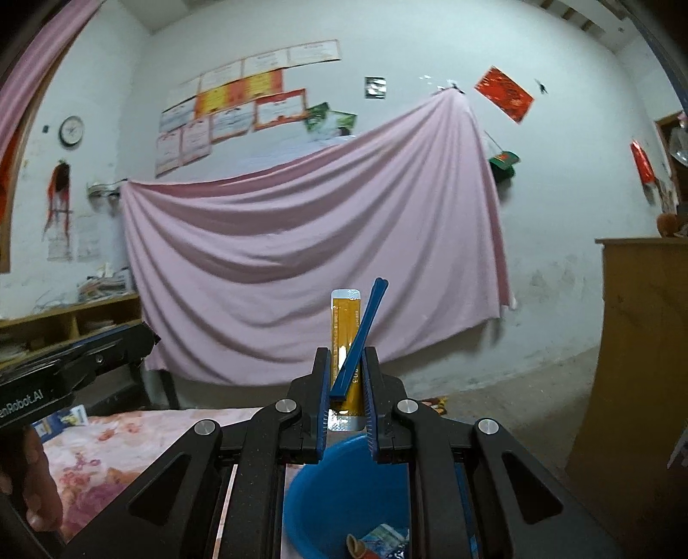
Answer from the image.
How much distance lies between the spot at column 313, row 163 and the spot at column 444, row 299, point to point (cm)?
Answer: About 79.9 centimeters.
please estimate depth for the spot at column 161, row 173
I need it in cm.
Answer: About 112.8 centimeters.
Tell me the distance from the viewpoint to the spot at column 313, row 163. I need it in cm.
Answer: About 104.3 centimeters.
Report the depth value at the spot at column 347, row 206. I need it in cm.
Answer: About 105.7 centimeters.
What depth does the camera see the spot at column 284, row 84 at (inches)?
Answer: About 41.6 inches.
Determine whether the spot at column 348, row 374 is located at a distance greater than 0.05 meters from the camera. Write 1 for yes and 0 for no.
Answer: 1
